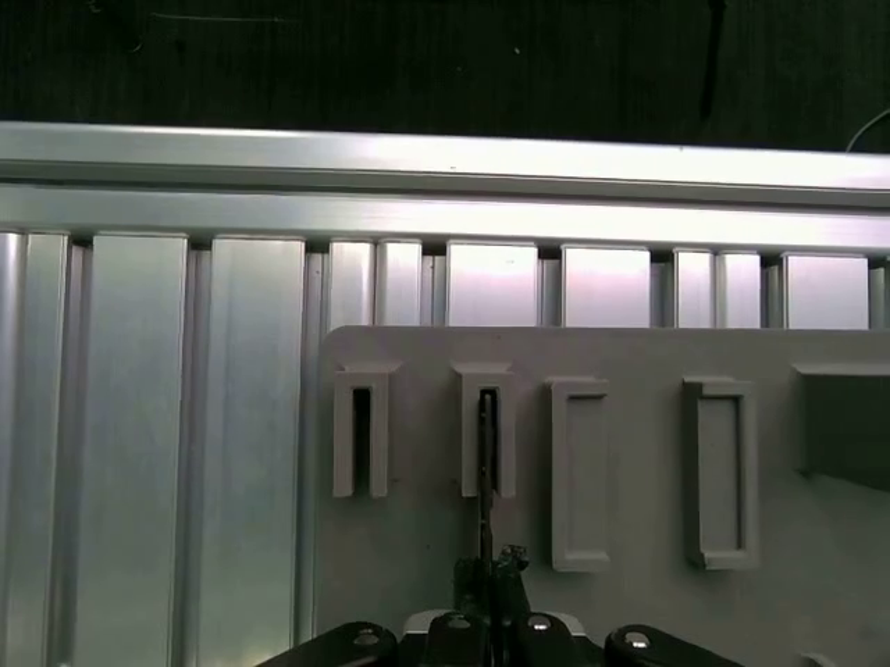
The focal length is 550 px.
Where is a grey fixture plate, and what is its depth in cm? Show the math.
Position in the image: (677, 517)
Edges: (602, 636), (605, 329)
Span in pixels = sqrt((605 - 602)^2 + (636 - 329)^2) = 307 px
Actual span ≈ 10.0 cm
Depth = focal length * actual span / span in pixels = 550 * 10.0 / 307 = 17.9 cm
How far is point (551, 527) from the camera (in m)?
0.169
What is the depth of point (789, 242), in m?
0.193
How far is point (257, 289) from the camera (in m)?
0.183
